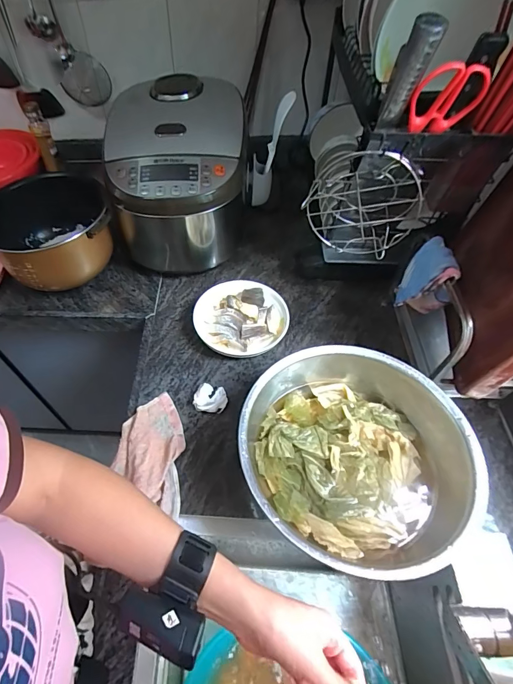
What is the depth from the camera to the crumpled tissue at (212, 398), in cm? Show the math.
Opposite edges: (193, 398), (227, 398)
Physical span across the view ≈ 5.6 cm
Span in pixels = 227 - 193 = 34 px
Focal length ≈ 370 px
Distance = focal length × physical span / span in pixels = 370 × 5.6 / 34 = 60.9 cm
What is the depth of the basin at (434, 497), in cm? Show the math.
Opposite edges: (239, 462), (485, 462)
Physical span across the view ≈ 33.0 cm
Span in pixels = 485 - 239 = 246 px
Distance = focal length × physical span / span in pixels = 370 × 33.0 / 246 = 49.6 cm
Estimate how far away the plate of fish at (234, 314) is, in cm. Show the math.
Opposite edges: (192, 319), (290, 319)
Physical span across the view ≈ 18.2 cm
Span in pixels = 290 - 192 = 98 px
Distance = focal length × physical span / span in pixels = 370 × 18.2 / 98 = 68.7 cm
